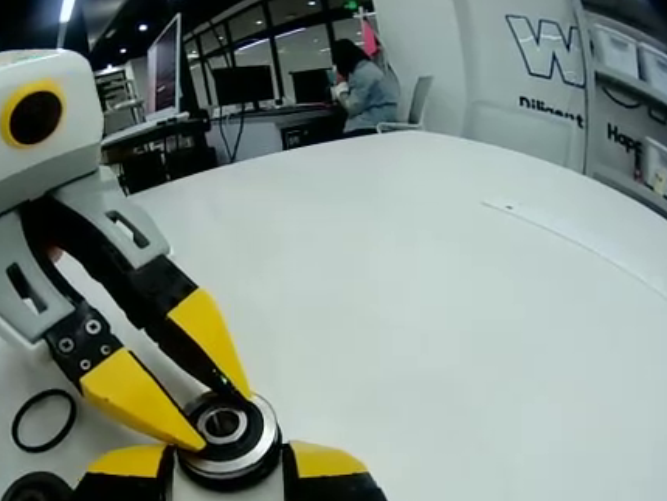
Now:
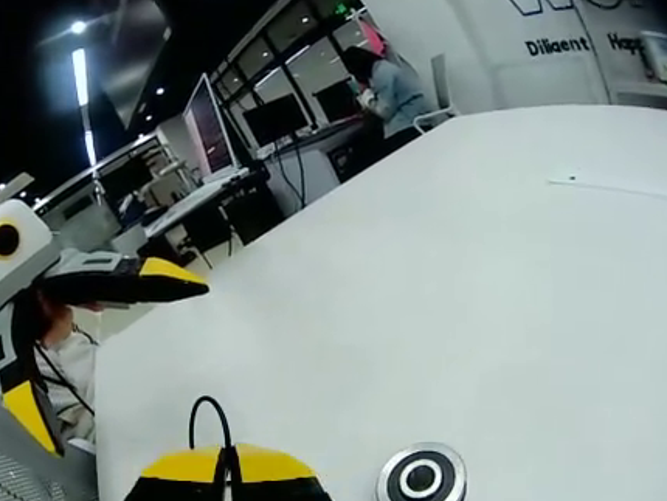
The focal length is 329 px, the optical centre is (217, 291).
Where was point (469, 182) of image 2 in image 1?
[401, 181]
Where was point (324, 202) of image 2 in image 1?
[253, 164]
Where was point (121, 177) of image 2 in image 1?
hidden
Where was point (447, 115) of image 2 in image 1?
[413, 128]
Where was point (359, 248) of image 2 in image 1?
[264, 208]
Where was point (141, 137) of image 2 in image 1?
[109, 67]
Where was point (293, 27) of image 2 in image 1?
[297, 6]
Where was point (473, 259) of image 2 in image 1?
[374, 243]
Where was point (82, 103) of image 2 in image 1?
[63, 20]
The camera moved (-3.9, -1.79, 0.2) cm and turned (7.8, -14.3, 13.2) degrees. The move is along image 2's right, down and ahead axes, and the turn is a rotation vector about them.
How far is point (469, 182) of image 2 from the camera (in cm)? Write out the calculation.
Match in image 1: (401, 181)
Lens distortion: too large to triangulate
Estimated depth: about 34.5 cm
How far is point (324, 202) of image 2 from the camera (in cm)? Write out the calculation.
Match in image 1: (253, 164)
Lens distortion: too large to triangulate
Estimated depth: about 60.6 cm
